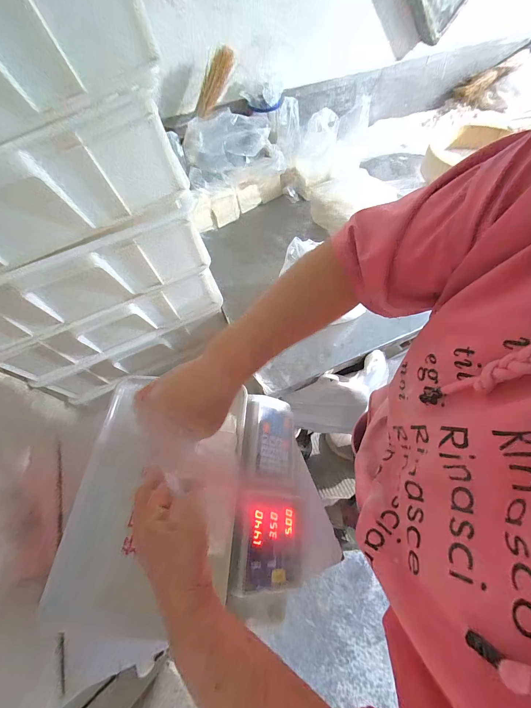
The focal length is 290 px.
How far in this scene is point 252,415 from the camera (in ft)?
1.633

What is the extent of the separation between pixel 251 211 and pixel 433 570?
0.952 m

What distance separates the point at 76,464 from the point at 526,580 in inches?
30.98

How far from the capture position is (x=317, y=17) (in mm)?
867

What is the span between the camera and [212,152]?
0.757 meters

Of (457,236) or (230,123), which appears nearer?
(457,236)

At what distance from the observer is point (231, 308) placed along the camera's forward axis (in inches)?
27.74

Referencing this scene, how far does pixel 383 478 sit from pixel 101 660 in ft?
1.655

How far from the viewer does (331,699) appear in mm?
918

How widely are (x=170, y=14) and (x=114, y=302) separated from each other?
64.9 cm

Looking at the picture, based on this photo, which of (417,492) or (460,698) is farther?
(417,492)

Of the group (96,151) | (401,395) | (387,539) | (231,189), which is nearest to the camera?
(387,539)

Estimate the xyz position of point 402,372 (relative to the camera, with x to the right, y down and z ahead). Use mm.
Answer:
(130, 17, 273)

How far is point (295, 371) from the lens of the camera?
61.9 cm

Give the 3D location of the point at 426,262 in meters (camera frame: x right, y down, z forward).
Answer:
(0.132, -0.075, 0.234)

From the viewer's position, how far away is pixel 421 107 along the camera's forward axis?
3.781ft

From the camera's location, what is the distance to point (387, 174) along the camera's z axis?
3.288 feet

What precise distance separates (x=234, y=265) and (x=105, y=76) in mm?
520

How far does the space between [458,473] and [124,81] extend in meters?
0.442

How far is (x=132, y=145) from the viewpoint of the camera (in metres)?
0.327

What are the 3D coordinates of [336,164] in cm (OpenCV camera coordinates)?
(22.5, -59.9, 89.9)

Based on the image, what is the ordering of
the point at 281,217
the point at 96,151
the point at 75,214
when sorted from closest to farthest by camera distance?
the point at 96,151, the point at 75,214, the point at 281,217
